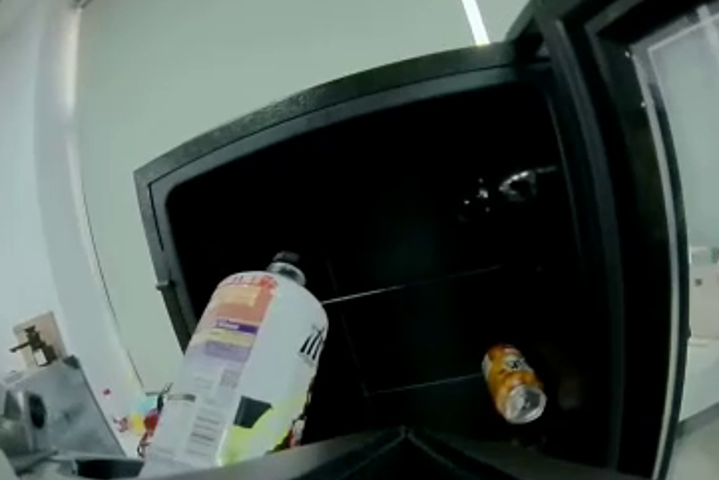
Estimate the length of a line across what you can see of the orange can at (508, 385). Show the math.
Actual span ≈ 6.1 cm
Edges: (490, 394), (535, 372)
Apparent span = √((535 - 490)² + (394 - 372)²) = 50 px
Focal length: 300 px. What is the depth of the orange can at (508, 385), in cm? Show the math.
Depth = focal length · actual span / apparent span = 300 · 6.1 / 50 = 36.6 cm
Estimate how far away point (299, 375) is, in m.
0.164
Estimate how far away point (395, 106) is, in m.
0.194
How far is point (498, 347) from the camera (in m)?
0.423
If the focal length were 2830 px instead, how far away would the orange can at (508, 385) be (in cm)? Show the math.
Depth = focal length · actual span / apparent span = 2830 · 6.1 / 50 = 345.3 cm
